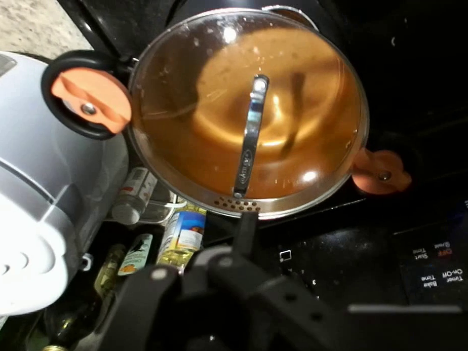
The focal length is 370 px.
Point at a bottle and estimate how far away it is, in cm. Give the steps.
Pixel: (129, 205)
Edge pixels: (120, 189), (148, 203)
Size in the image = sqrt((148 - 120)^2 + (203 - 189)^2) = 31 px
True size: about 4.4 cm
Distance from the camera = focal length * true size / size in the image = 370 * 4.4 / 31 = 52.5 cm
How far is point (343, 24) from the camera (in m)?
0.40
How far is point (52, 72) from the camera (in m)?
0.30
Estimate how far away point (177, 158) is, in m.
0.39
